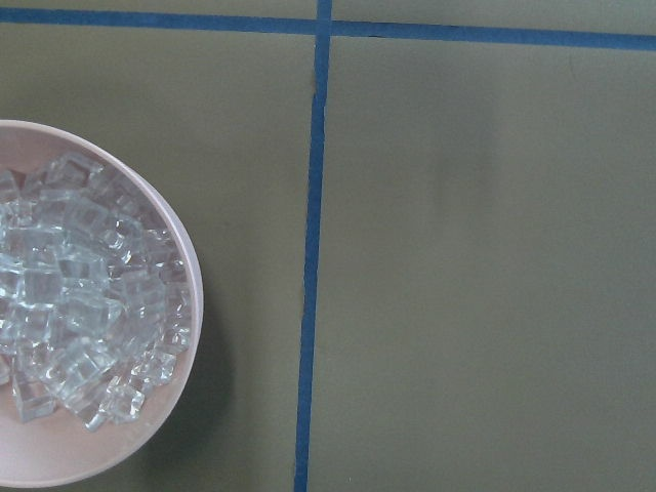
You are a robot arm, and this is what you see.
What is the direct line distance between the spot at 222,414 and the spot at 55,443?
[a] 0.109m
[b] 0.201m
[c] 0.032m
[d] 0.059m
a
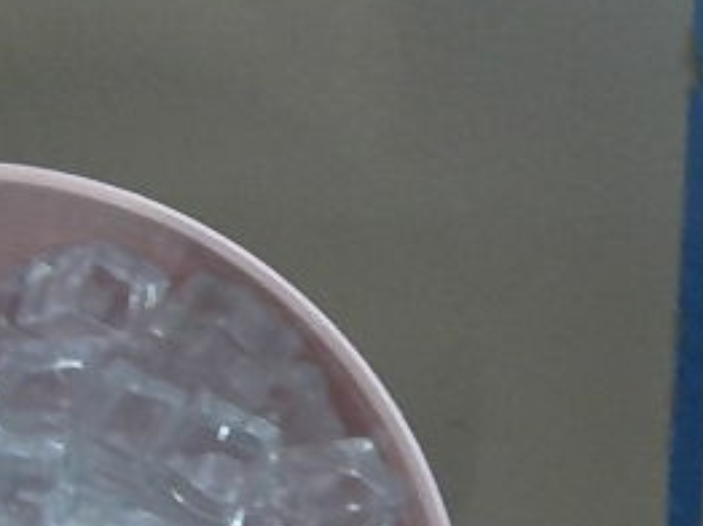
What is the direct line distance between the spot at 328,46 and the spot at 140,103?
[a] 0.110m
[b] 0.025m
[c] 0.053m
c
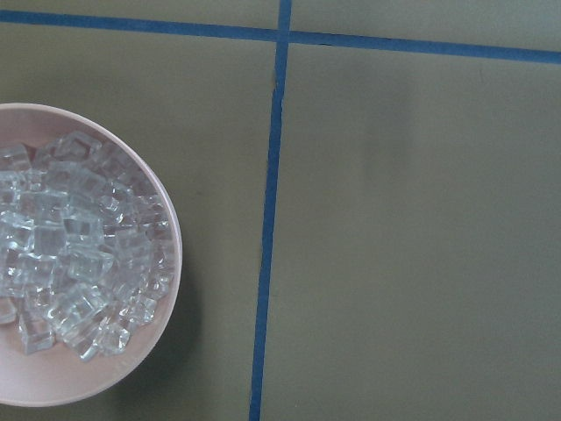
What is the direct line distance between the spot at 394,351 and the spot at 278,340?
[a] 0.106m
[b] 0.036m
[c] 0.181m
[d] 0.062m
a
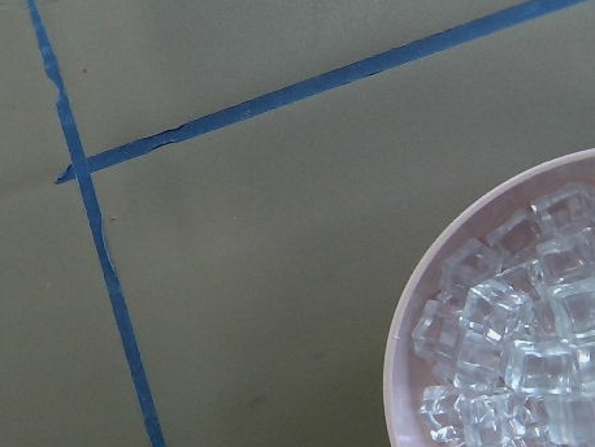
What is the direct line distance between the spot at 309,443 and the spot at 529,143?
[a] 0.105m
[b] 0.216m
b
